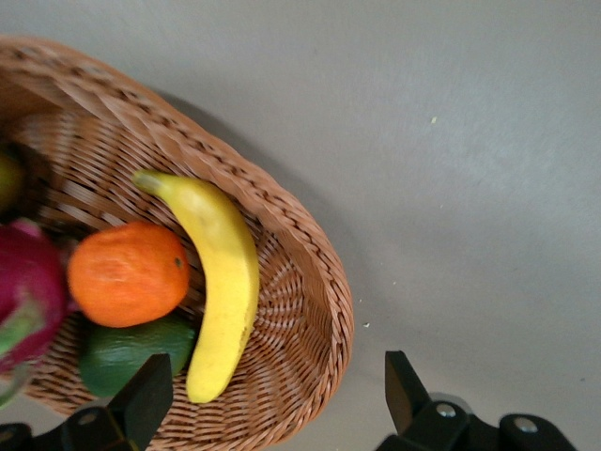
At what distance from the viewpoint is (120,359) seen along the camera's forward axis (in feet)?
0.824

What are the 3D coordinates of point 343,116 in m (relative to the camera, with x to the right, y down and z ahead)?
(0.030, -0.081, 0.267)

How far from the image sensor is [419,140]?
0.892ft

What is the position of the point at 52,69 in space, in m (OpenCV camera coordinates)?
(-0.138, -0.087, 0.198)

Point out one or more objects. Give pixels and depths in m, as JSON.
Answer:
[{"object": "banana", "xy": [221, 282], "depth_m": 0.249}]

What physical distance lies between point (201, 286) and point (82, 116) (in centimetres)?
15.3

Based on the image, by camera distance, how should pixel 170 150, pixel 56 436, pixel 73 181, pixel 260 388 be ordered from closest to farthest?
pixel 56 436 → pixel 170 150 → pixel 73 181 → pixel 260 388

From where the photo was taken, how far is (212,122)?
26.9 centimetres

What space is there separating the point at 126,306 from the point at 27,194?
12.5 centimetres

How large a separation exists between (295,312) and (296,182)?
10.7cm

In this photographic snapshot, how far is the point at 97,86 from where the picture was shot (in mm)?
200

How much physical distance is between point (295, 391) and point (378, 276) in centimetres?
11.3

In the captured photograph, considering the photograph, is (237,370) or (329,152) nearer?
(329,152)

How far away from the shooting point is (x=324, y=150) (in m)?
0.275

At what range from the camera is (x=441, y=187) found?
0.928ft

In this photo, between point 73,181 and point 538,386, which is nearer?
point 73,181

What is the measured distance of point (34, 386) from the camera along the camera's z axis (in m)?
0.273

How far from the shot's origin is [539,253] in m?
0.299
